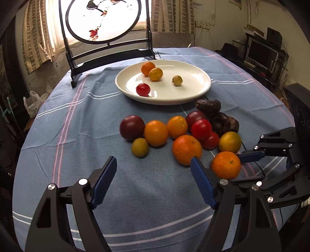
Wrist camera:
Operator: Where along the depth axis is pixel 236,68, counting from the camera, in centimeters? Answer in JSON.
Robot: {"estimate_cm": 41.7}
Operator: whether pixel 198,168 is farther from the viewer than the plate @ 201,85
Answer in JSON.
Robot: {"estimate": false}
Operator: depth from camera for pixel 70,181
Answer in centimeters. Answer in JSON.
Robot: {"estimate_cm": 14.1}
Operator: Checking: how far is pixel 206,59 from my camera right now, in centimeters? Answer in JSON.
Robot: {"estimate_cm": 49.5}
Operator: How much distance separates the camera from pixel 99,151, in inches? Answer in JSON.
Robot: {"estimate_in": 7.1}
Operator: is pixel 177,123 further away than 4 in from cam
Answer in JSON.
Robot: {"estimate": true}
